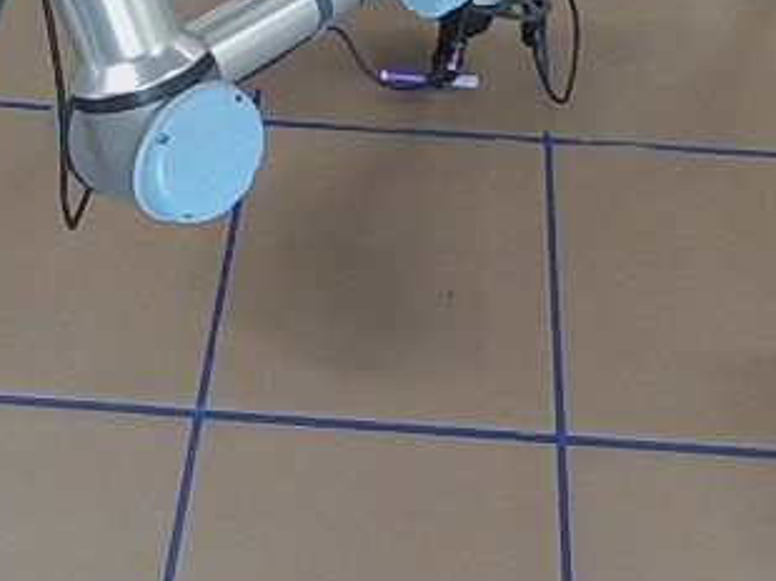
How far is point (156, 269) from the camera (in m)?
1.12
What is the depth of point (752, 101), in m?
1.27
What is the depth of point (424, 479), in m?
0.98
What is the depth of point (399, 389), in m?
1.04
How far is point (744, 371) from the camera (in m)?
1.05
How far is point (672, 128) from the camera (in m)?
1.25
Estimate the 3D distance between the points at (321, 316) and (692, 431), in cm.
43.2
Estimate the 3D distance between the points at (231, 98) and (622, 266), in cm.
60.6
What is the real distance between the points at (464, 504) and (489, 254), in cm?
30.3
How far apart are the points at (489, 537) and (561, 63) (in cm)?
65.6
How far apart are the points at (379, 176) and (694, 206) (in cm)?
40.6
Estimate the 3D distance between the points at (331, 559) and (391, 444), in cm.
13.3
